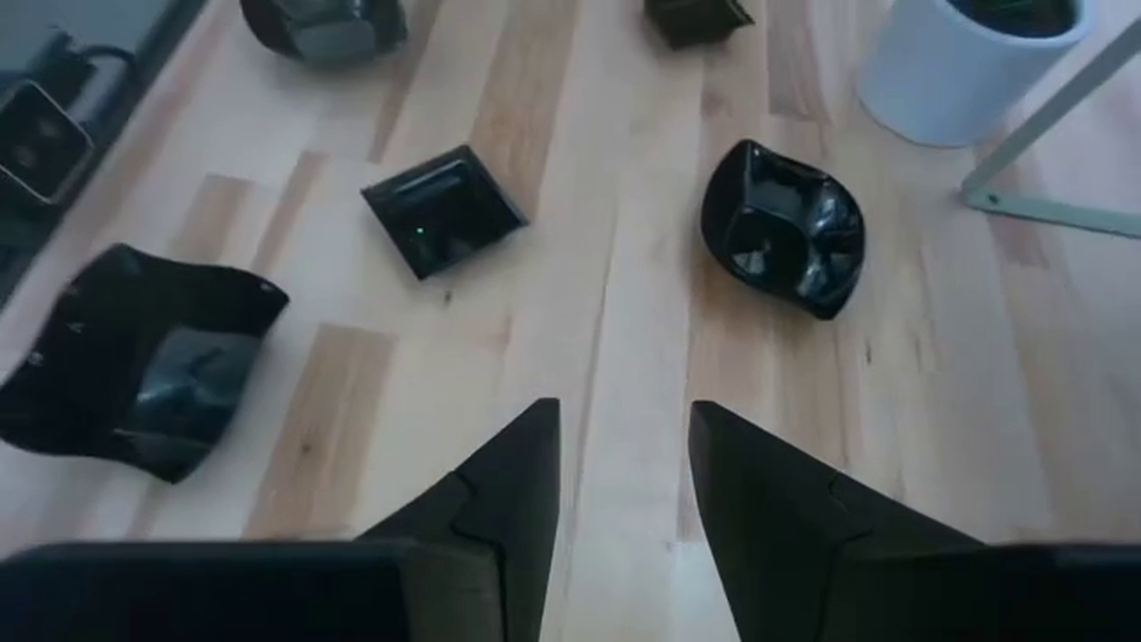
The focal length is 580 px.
Is the curled leaf-like black plate seen at 120,393 lost if only the left half of the frame is kept? No
To set a cup down right next to the curled leaf-like black plate seen at 120,393, which side of the image should it go on, left or right? Left
